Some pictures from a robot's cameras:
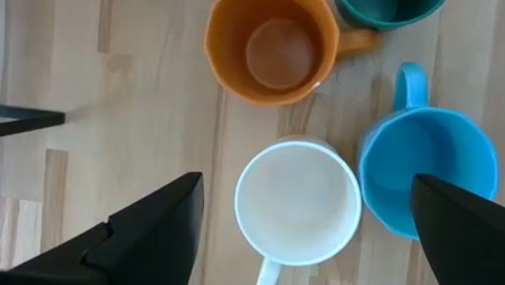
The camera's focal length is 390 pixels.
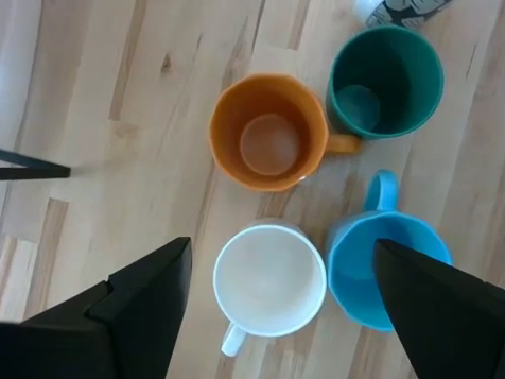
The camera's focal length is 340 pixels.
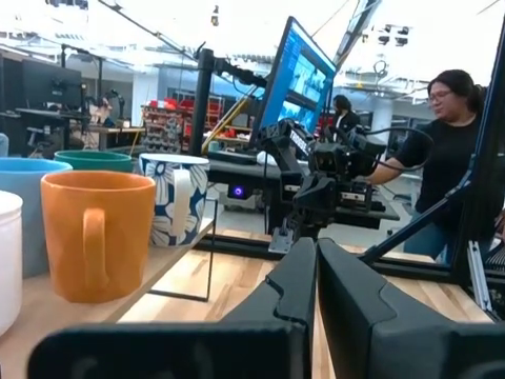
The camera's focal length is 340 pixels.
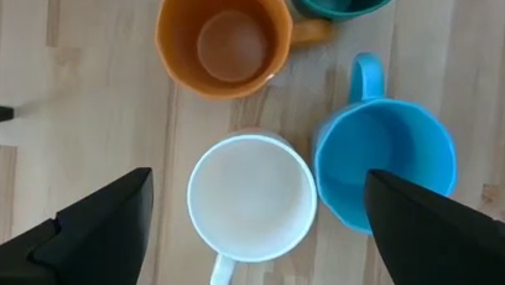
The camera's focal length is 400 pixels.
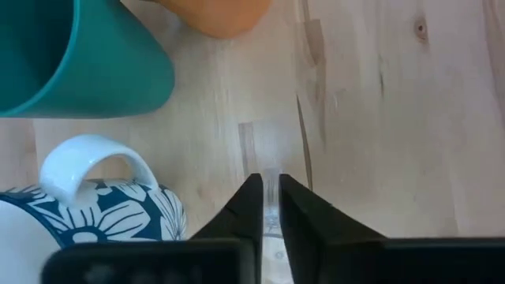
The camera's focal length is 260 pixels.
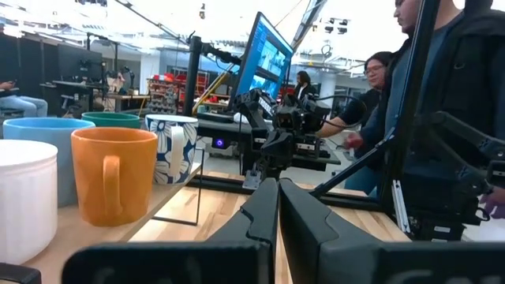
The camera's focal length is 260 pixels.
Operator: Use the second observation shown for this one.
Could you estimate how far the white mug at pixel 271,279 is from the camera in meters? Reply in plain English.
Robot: That's 0.326 m.
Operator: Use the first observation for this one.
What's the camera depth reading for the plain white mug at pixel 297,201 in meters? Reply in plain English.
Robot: Its depth is about 0.329 m.
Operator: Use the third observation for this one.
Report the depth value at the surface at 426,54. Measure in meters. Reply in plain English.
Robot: 3.831 m or so.
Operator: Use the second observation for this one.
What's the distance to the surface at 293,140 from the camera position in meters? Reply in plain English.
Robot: Roughly 0.340 m.
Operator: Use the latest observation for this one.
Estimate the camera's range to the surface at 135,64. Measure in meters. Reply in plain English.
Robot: I'd estimate 4.303 m.
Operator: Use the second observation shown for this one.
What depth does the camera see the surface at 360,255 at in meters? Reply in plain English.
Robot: The camera is 0.338 m from the surface at 360,255.
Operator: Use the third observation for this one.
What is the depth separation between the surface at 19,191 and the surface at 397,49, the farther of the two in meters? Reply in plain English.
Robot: Roughly 3.602 m.
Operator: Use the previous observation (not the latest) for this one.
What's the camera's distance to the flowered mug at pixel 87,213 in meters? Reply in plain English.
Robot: 0.103 m or so.
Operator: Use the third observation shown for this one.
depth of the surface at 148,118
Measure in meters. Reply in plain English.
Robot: About 4.221 m.
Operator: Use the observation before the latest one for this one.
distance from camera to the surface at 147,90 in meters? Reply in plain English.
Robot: Roughly 0.157 m.
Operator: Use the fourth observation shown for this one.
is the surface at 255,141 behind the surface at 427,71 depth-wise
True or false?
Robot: False.
